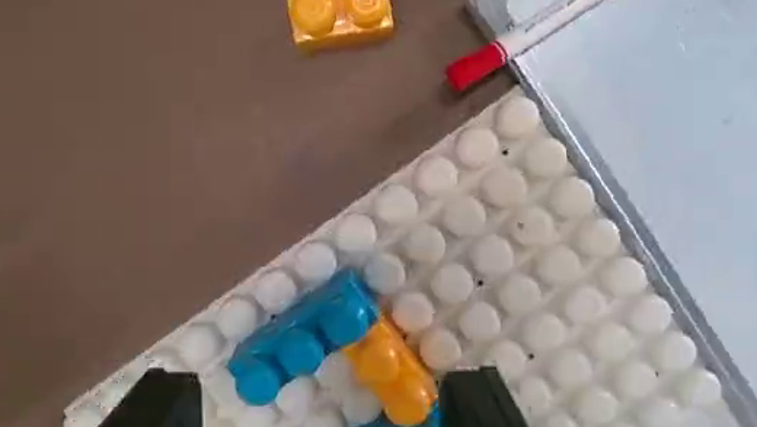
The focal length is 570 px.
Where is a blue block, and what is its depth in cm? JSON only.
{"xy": [335, 314], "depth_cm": 32.6}
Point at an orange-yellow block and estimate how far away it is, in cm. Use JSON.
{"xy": [348, 13], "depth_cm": 33.6}
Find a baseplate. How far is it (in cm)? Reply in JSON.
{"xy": [494, 258], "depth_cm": 36.2}
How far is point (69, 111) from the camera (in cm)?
38.7
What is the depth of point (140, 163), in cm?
39.1
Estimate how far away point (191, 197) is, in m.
0.39
